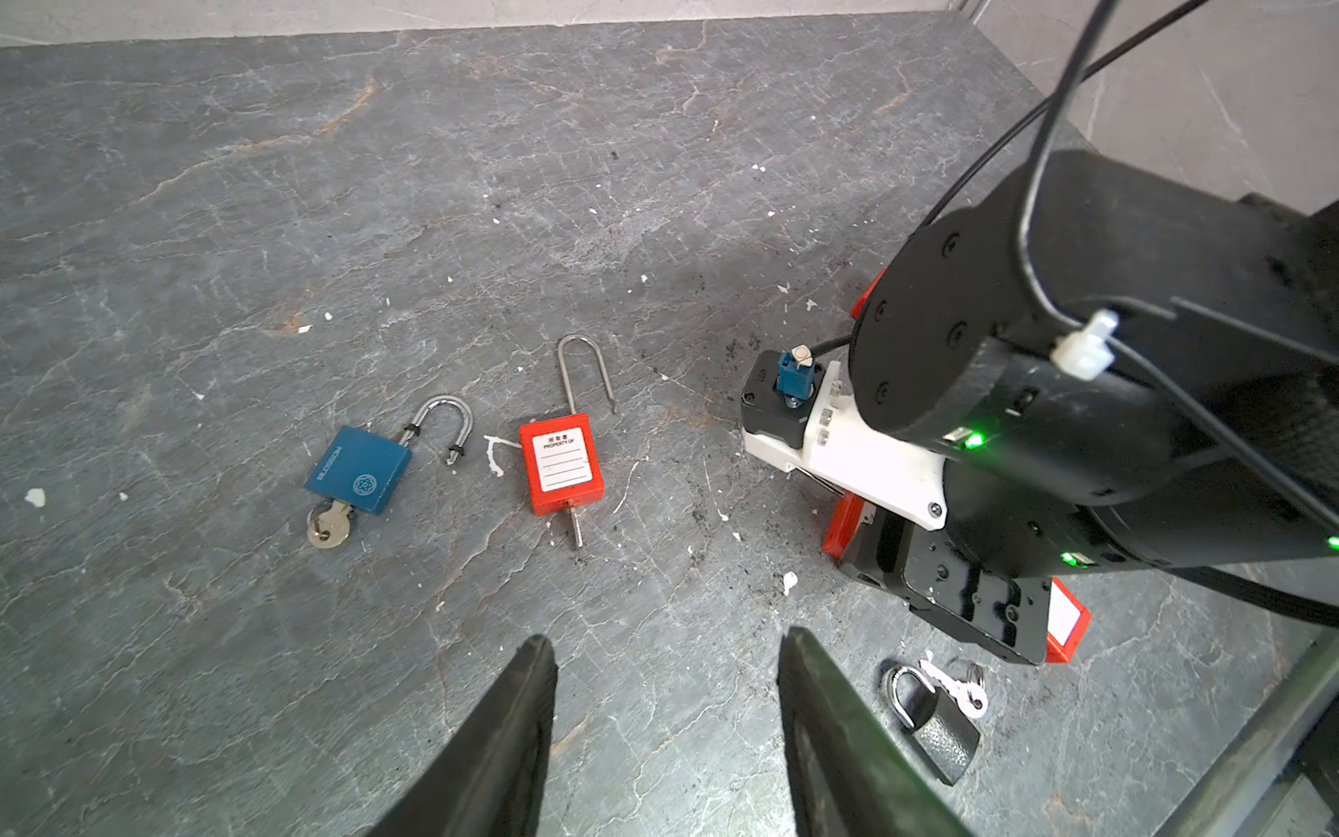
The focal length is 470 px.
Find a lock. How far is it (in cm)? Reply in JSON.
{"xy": [565, 475], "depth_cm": 25.4}
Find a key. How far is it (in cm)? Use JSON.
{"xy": [969, 695], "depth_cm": 26.7}
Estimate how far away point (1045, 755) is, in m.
0.263
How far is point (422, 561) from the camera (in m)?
0.242
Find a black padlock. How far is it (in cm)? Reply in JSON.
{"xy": [946, 734], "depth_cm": 24.5}
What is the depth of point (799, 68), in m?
0.514
